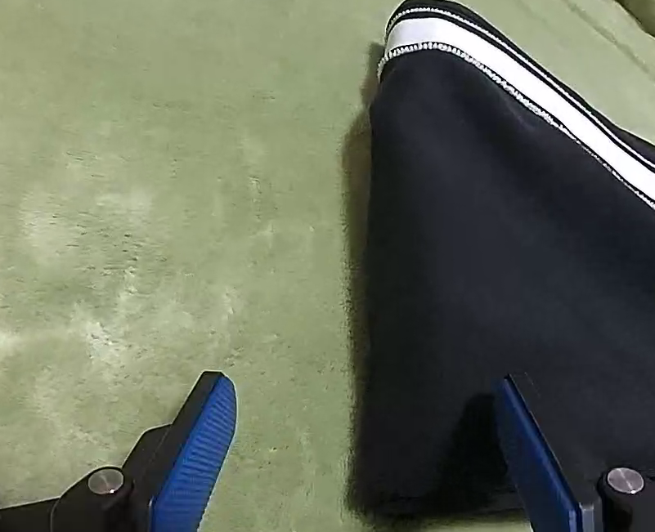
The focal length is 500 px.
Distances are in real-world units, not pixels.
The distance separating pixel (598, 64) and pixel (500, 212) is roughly 0.37 m.
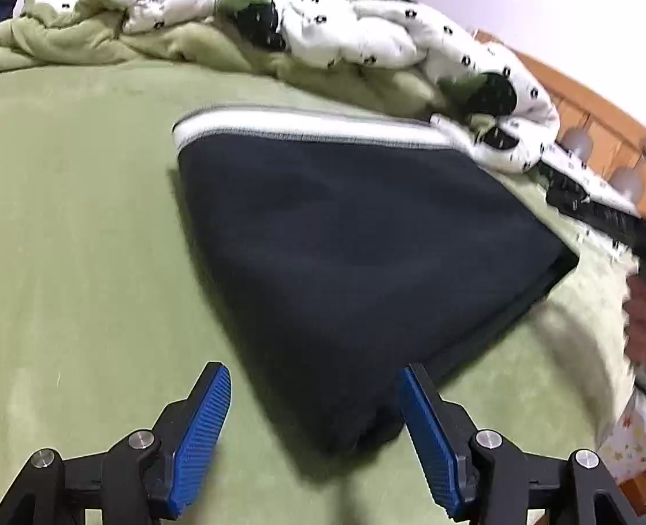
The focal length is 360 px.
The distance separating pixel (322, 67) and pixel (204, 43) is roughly 0.25 m.
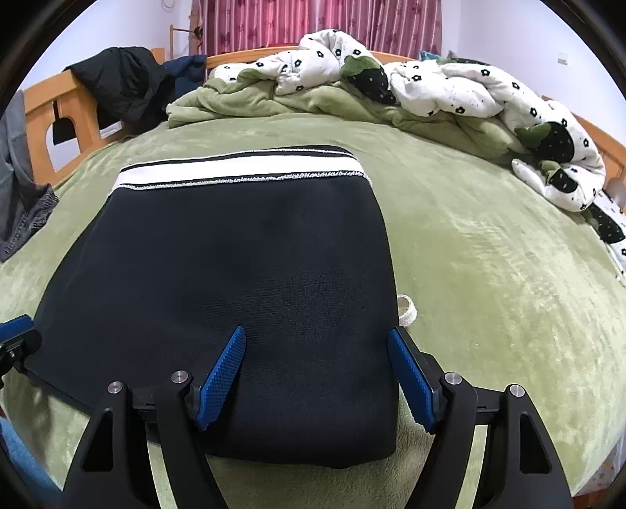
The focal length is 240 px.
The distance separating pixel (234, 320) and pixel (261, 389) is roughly 0.04 m.
